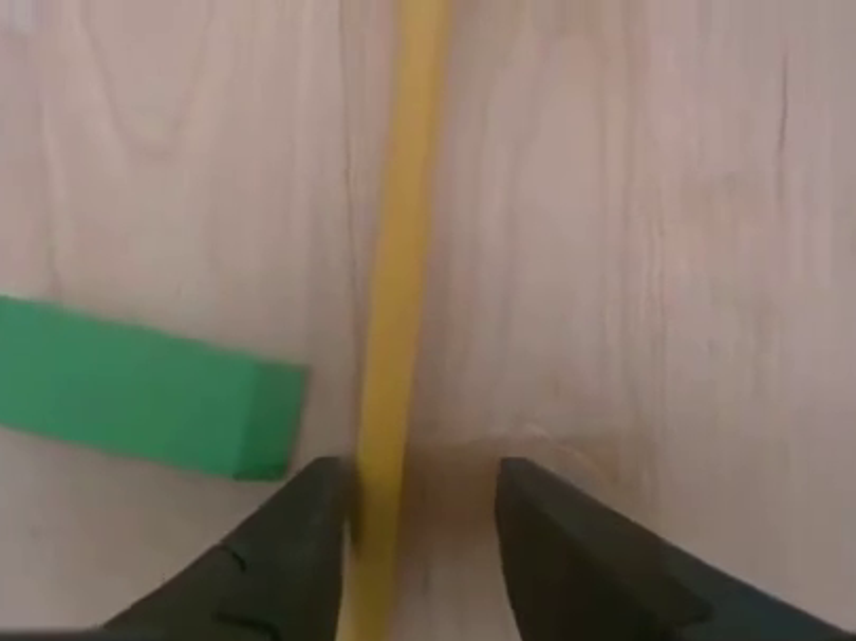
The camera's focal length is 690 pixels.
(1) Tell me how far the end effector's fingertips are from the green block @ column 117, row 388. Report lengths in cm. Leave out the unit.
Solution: 5.0
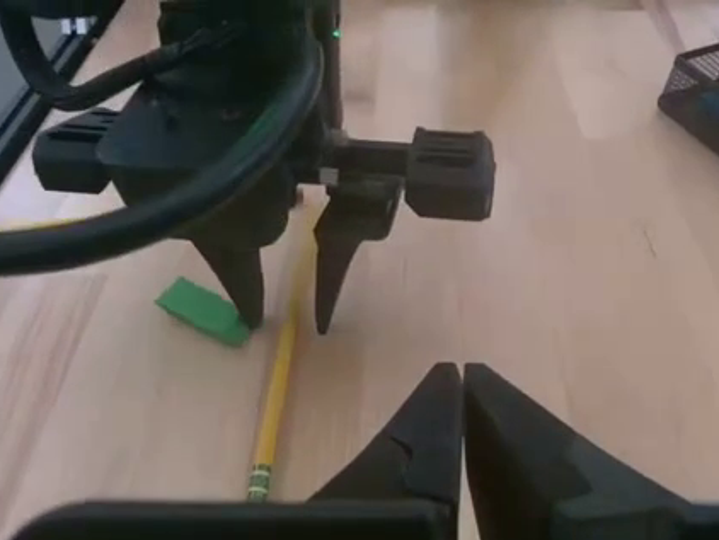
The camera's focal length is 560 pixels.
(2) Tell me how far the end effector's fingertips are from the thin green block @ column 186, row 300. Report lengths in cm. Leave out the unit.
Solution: 21.6
